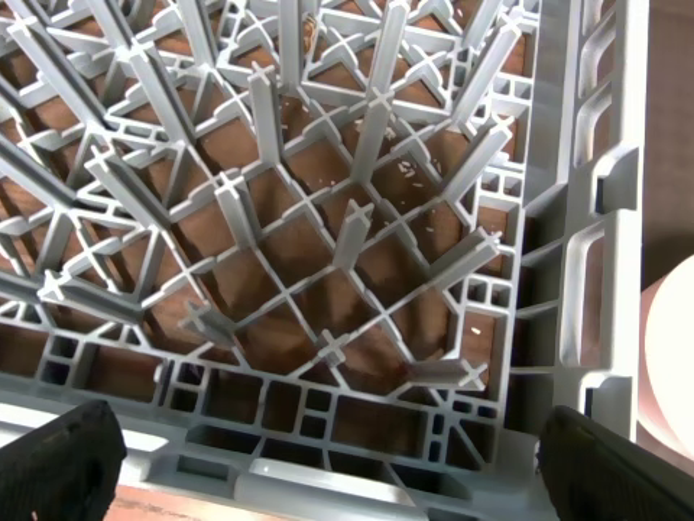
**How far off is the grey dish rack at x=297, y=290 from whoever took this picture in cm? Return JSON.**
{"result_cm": 25.8}

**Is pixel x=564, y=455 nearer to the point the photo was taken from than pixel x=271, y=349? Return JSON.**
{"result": true}

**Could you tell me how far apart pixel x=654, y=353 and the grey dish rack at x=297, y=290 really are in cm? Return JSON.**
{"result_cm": 17.6}

